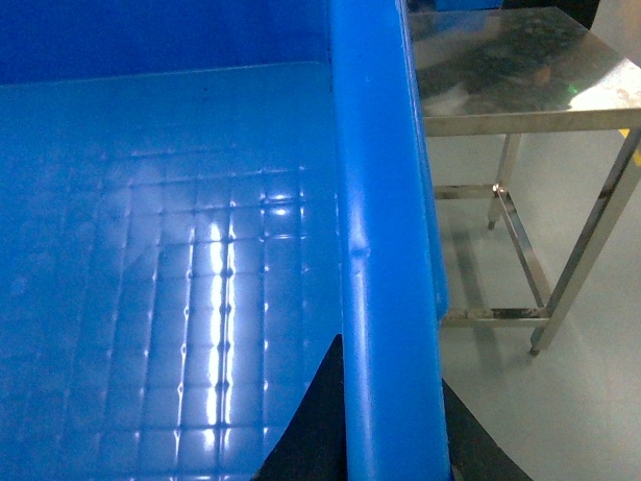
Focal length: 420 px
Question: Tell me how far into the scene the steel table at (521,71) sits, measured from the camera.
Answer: Looks like 81.5 centimetres.

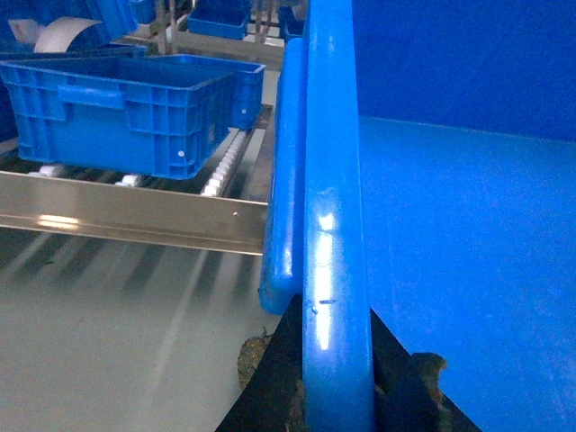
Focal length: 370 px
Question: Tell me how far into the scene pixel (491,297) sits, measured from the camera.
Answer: Looks like 25.8 centimetres.

